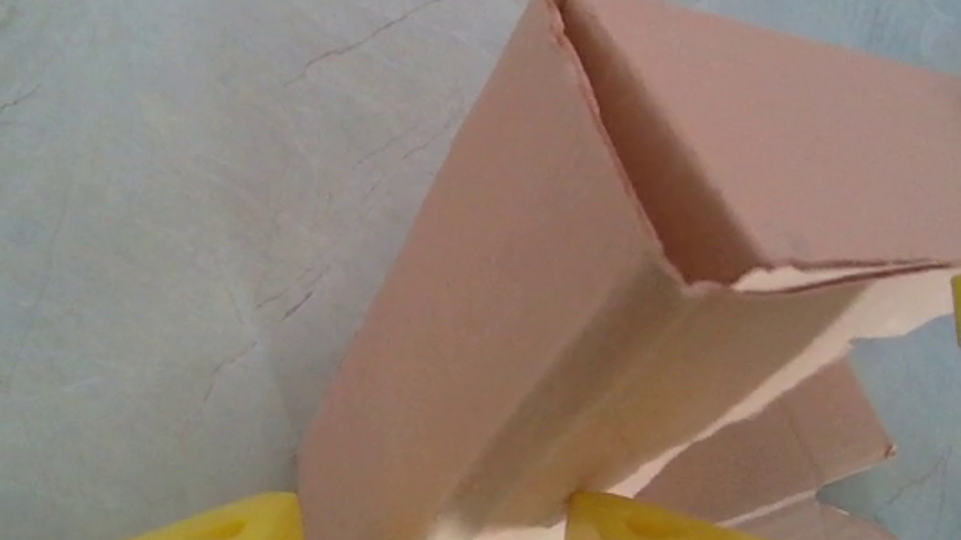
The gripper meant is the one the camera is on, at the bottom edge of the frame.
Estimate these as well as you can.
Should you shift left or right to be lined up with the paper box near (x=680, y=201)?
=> right
